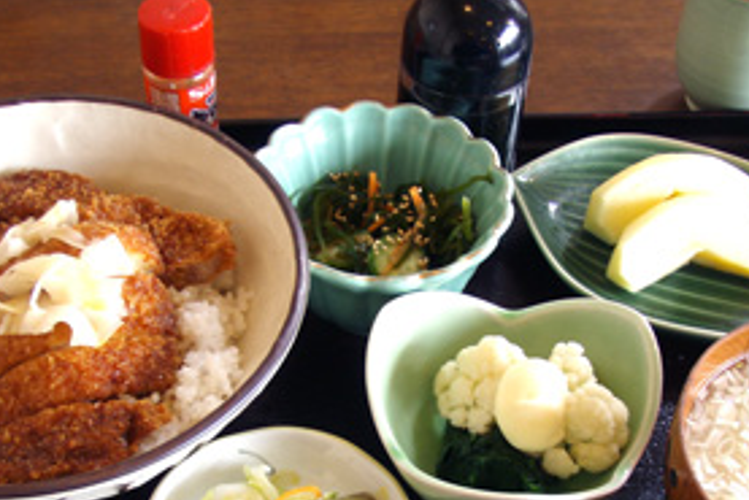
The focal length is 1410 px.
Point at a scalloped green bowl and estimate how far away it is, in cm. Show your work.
Pixel: (393, 163)
Edge pixels: (279, 128), (490, 252)
Size in pixels = √((490 − 279)² + (252 − 128)²) = 245 px
True size ≈ 9.8 cm
Depth = focal length × true size ÷ size in pixels = 1410 × 9.8 ÷ 245 = 56.4 cm
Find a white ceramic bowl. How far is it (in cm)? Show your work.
Pixel: (536, 333)
Edge pixels: (366, 390), (661, 398)
Size in pixels = √((661 − 366)² + (398 − 390)²) = 295 px
True size ≈ 10.5 cm
Depth = focal length × true size ÷ size in pixels = 1410 × 10.5 ÷ 295 = 50.2 cm
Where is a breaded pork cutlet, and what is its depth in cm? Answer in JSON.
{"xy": [44, 368], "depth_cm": 47.8}
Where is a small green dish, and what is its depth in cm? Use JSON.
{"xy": [693, 282], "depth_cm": 56.8}
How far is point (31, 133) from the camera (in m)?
0.532
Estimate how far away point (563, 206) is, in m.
0.585
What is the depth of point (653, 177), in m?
0.561
